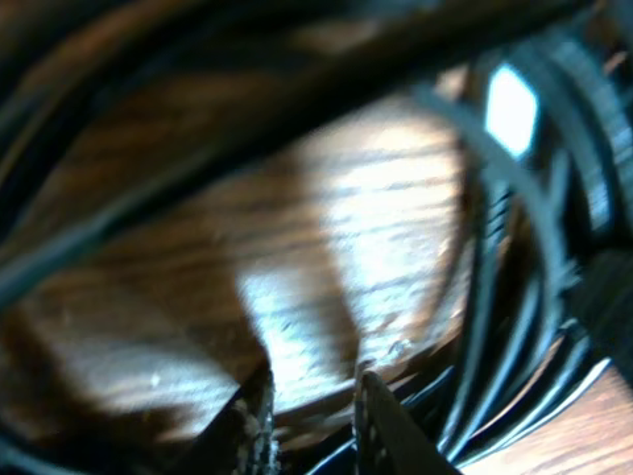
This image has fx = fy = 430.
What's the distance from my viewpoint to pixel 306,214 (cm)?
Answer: 7.6cm
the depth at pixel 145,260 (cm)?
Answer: 7.3cm
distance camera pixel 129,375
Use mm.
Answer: 86mm
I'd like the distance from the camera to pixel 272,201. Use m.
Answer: 0.073m
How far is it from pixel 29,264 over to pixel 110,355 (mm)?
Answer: 26mm
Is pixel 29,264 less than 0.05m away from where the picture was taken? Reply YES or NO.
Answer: NO
